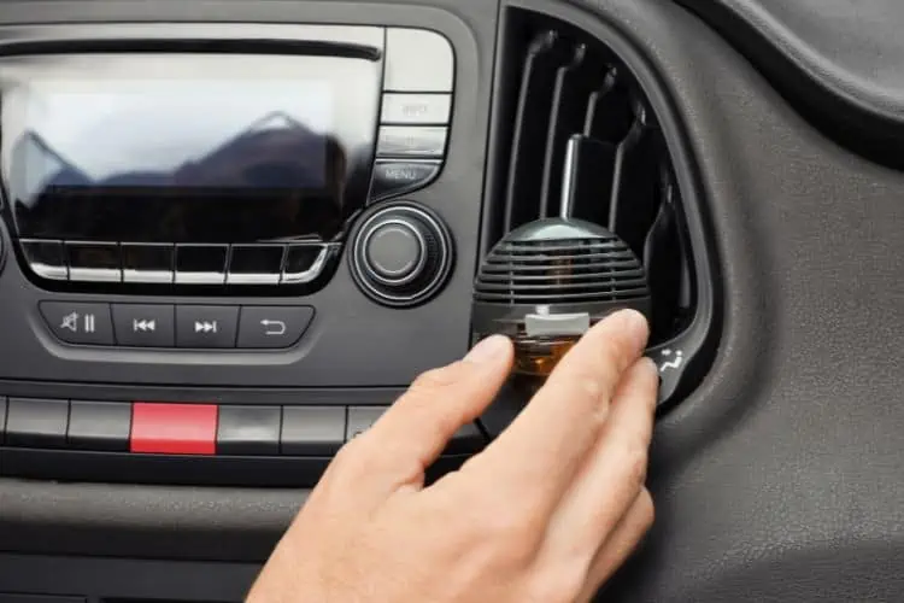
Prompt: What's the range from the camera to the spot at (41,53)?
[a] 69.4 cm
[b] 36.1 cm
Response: a

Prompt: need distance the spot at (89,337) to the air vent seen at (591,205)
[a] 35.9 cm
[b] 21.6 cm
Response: b

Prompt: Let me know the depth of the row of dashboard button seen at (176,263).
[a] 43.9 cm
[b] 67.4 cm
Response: b

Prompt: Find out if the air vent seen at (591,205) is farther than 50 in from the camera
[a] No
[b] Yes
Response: a

